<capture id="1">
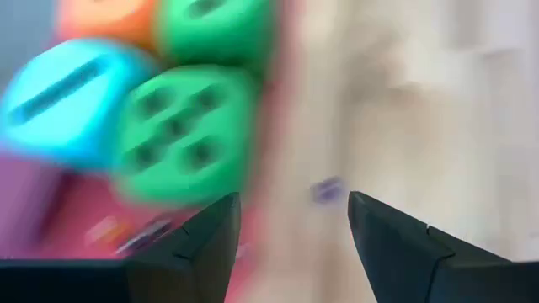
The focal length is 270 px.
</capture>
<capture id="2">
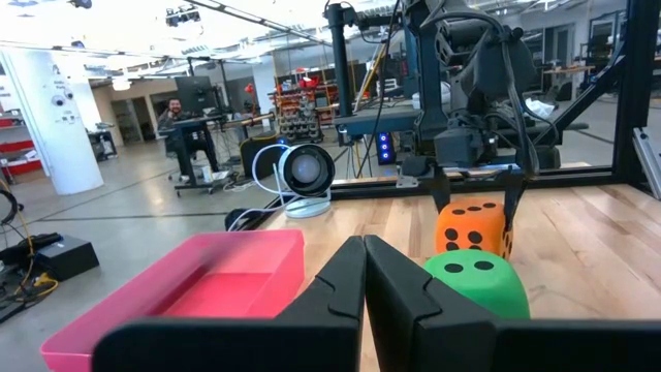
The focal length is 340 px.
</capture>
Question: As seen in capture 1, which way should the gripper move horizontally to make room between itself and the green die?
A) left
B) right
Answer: B) right

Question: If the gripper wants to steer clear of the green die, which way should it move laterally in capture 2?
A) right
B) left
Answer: B) left

